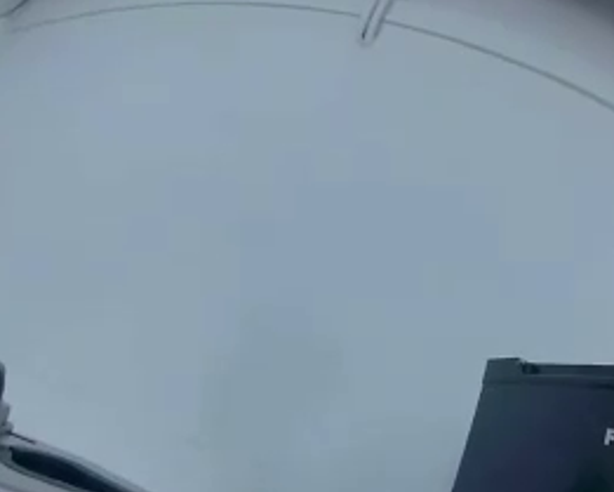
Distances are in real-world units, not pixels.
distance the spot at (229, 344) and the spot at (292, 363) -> 13.1 centimetres.
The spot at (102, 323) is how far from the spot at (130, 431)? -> 23.9 centimetres.
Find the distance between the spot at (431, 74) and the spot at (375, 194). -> 41.0 centimetres.
